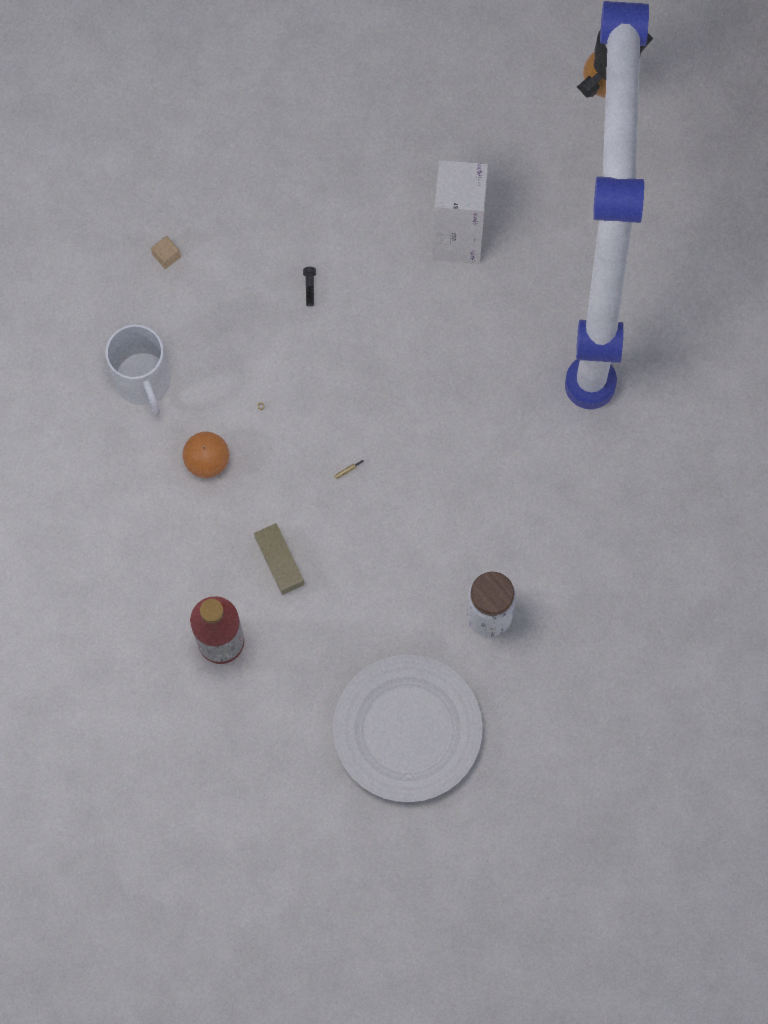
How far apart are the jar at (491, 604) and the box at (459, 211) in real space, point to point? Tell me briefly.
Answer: Close to 0.54 m.
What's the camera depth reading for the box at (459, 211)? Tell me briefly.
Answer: 3.46 m or so.
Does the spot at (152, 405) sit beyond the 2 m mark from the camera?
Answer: yes
